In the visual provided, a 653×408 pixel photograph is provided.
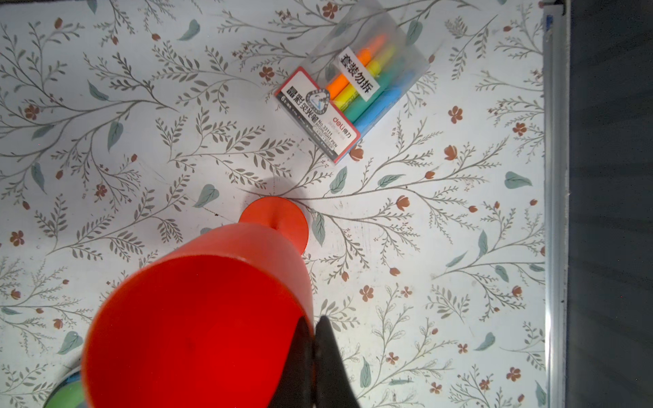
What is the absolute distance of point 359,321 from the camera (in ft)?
0.872

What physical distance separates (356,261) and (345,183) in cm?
8.4

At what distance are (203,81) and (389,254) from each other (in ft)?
0.904

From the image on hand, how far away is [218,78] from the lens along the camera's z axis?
0.251m

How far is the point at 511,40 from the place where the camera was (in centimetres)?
25.1

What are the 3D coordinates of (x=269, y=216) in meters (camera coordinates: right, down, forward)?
(-0.047, 0.017, 0.242)

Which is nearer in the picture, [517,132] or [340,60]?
[340,60]

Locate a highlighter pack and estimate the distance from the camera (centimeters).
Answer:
[353, 102], 23.7 centimeters

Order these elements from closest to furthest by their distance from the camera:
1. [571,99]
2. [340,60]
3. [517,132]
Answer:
[340,60], [517,132], [571,99]

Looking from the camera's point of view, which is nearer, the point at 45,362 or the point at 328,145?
the point at 328,145

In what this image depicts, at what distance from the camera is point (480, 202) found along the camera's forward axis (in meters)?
0.260

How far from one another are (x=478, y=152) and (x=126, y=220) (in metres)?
0.403

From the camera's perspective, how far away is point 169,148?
0.833 ft

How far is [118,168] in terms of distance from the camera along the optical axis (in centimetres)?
25.4

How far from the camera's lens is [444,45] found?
25.1 cm

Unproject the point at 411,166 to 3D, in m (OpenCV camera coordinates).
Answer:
(0.109, -0.034, 0.258)

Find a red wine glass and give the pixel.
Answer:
(198,328)

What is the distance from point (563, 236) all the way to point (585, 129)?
13.0cm

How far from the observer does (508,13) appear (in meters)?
0.250
